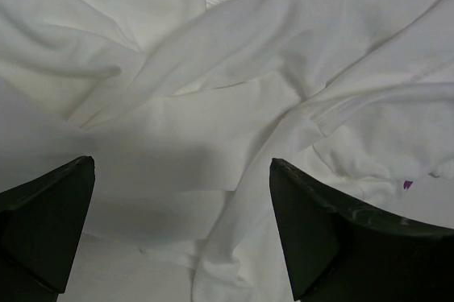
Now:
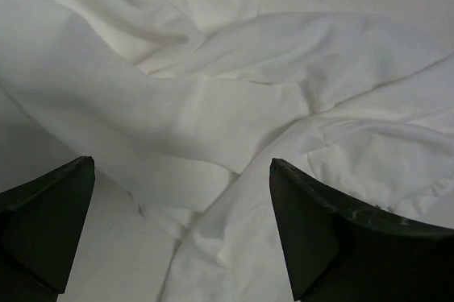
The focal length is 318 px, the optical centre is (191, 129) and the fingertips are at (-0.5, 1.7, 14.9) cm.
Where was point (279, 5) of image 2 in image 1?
out of view
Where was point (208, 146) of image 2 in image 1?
[188, 173]
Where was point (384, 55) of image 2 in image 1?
[370, 11]
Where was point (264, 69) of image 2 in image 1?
[229, 69]
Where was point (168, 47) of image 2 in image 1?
[102, 84]
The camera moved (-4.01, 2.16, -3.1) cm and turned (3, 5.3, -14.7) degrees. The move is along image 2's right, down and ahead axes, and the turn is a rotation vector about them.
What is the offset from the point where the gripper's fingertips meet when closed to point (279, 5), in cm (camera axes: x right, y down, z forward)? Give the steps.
Match in image 1: out of view, so can't triangulate
Depth by eye ≈ 24.2 cm
Right of the camera ≈ 6.8 cm
Down from the camera ≈ -9.6 cm
Offset = (right, down, depth) − fingertips = (6.8, -9.6, 24.2) − (-0.5, 1.7, 14.9) = (7.3, -11.3, 9.3) cm
Between the fingers? no
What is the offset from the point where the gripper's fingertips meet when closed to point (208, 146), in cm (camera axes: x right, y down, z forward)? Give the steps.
Match in image 1: (188, 173)
Lens distortion: small
With the camera's turn undone = (188, 173) rotated by (-3, -5.3, 14.7) degrees = (145, 184)
Parallax in x = 145 − 208 = -63 px
Pixels from centre = 145 − 191 = -46 px
Depth = (focal length × move right − pixels from centre × move ahead) / parallax = (318 × (-4.01) − (-46) × (-3.1)) / (-63) = (-1275.18 − 142.6) / (-63) = -1417.78 / (-63) = 22.5 cm
Right of the camera = (x − centre x) × depth / focal length = (208 − 191) × 22.5 / 318 = 1.2 cm
Down from the camera = (y − centre y) × depth / focal length = (146 − 129) × 22.5 / 318 = 1.2 cm
Offset = (right, down, depth) − fingertips = (1.2, 1.2, 22.5) − (-0.5, 1.7, 14.9) = (1.7, -0.5, 7.6) cm
Between the fingers? no
